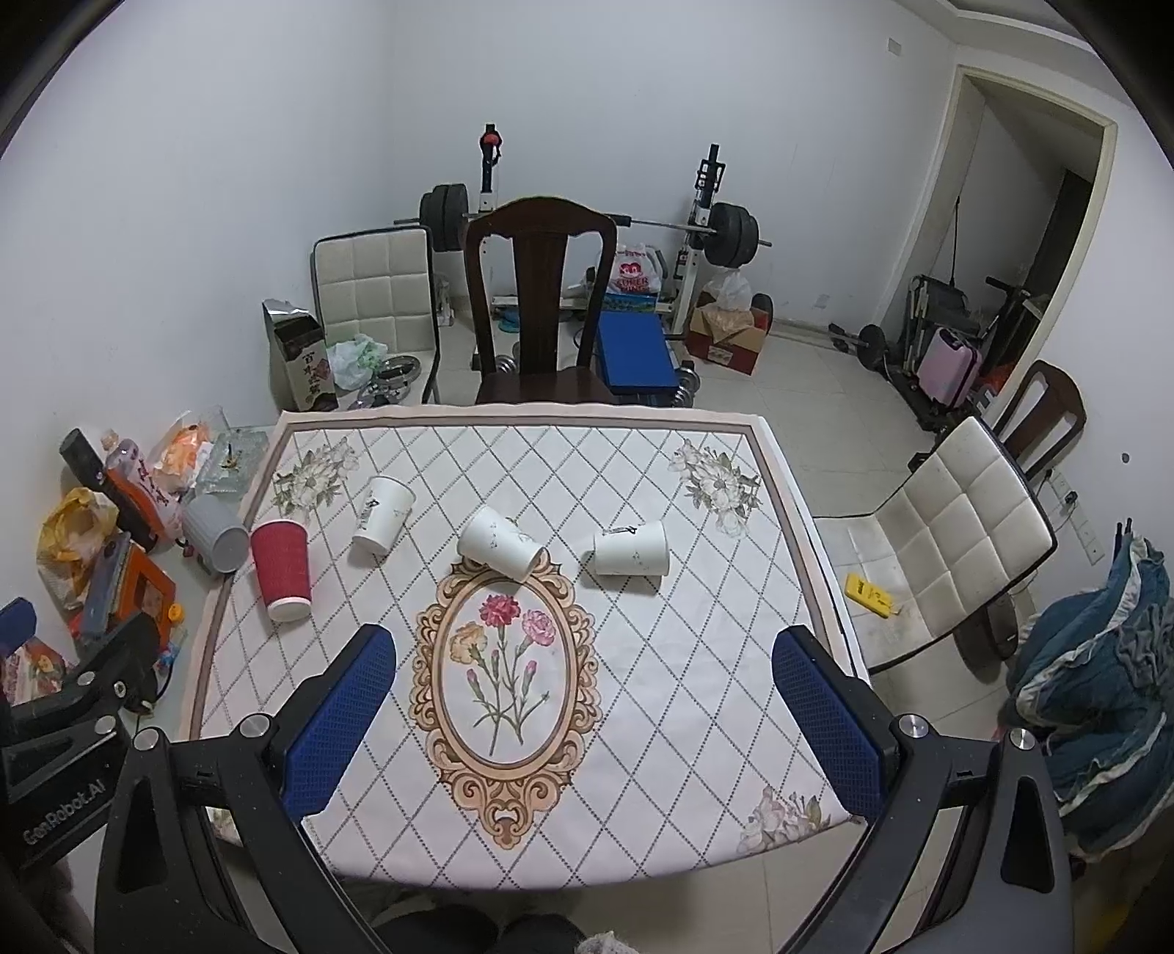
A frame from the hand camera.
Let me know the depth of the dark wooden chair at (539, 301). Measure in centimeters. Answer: Roughly 120.7 centimeters.
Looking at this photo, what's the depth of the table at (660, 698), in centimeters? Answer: Roughly 47.8 centimeters.
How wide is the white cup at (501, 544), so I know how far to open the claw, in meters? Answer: Roughly 0.060 meters.
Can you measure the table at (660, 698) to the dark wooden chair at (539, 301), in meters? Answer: Roughly 1.097 meters.
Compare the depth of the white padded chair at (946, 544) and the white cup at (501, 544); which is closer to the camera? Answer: The white cup.
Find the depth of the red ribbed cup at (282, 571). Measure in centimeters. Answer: Roughly 45.6 centimeters.
